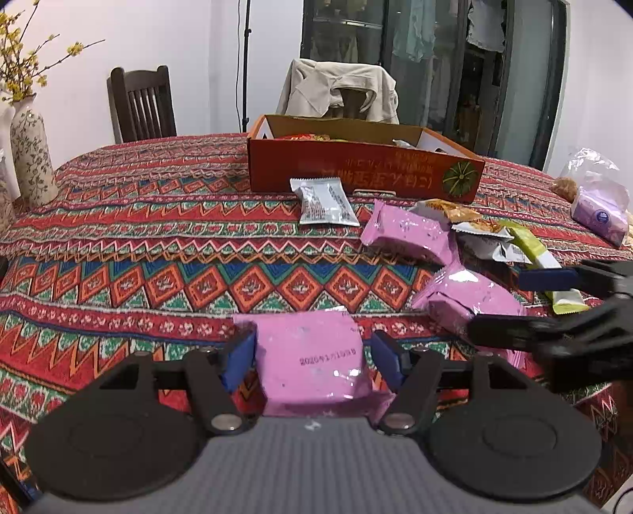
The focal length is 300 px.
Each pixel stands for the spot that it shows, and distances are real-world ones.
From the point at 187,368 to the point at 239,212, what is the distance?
0.823 feet

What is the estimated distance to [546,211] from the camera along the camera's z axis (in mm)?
424

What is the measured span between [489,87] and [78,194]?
3.912 m

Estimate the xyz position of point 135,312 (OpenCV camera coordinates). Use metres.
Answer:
(-0.130, 0.035, 0.184)

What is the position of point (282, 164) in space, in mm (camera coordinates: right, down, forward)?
(-38, -119, 339)

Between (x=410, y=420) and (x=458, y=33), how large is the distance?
2.457 meters

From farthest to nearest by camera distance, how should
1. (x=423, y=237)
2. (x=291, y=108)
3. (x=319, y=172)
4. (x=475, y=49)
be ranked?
(x=475, y=49), (x=291, y=108), (x=319, y=172), (x=423, y=237)

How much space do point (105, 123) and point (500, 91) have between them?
259.3 centimetres

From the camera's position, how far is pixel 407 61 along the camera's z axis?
200.3 centimetres

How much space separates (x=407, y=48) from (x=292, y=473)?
2.769 meters

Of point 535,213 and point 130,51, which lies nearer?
point 535,213

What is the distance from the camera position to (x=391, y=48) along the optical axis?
161.3 cm

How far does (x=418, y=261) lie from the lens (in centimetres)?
26.1

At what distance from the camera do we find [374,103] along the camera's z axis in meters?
1.170

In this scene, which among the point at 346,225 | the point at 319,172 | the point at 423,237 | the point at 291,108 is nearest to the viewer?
the point at 423,237

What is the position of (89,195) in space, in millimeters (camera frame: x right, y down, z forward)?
(-346, -106, 349)

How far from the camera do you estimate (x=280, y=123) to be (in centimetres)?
50.8

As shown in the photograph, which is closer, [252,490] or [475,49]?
[252,490]

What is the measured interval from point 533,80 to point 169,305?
2.917 m

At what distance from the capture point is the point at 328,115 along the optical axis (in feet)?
4.027

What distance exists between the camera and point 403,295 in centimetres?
22.1

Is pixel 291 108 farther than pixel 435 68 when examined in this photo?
No

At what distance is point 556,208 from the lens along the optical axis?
452 mm
